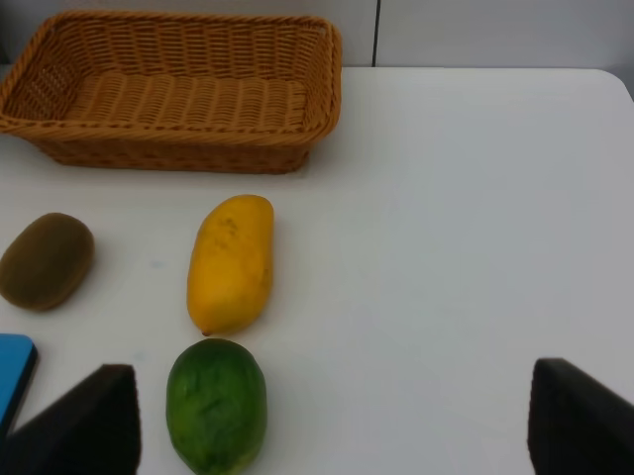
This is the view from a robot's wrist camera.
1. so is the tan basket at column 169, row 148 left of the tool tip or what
Yep.
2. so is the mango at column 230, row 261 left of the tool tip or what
Yep.
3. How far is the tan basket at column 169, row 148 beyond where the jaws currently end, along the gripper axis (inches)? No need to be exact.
15
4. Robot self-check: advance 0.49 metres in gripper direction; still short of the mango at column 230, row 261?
Nope.
